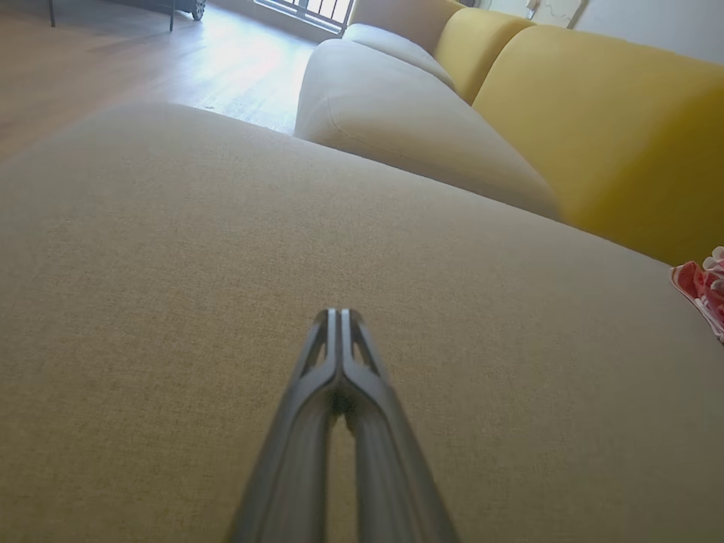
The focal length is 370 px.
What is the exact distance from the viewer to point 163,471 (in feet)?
0.504

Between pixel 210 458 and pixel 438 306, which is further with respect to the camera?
pixel 438 306

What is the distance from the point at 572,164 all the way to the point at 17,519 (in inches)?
42.43

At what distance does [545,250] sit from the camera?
1.439 feet

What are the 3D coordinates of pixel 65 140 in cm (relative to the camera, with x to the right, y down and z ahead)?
(-26.7, -11.9, 31.2)

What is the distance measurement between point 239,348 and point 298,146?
0.313 metres

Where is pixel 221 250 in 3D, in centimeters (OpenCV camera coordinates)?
(-9.8, -1.5, 25.2)

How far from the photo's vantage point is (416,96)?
3.439ft

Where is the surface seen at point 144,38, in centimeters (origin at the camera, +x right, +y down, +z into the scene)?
(-112.1, -121.0, 183.4)

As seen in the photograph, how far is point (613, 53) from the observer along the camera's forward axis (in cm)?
95.6

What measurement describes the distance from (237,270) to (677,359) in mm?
414

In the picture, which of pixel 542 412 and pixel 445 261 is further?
pixel 445 261

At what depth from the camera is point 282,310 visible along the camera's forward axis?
231mm

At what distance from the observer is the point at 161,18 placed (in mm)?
2223

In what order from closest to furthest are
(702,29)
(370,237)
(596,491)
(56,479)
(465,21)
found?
(56,479)
(596,491)
(370,237)
(702,29)
(465,21)

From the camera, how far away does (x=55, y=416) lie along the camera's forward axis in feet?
0.491

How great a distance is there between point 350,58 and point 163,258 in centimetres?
114.5

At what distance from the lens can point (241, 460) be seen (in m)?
0.168

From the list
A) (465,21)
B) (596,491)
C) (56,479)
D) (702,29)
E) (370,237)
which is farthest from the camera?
(465,21)

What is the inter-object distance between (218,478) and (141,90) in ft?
5.376

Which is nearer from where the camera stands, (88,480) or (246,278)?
(88,480)

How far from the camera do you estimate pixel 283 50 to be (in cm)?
275.5

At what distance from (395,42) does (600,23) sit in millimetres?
959
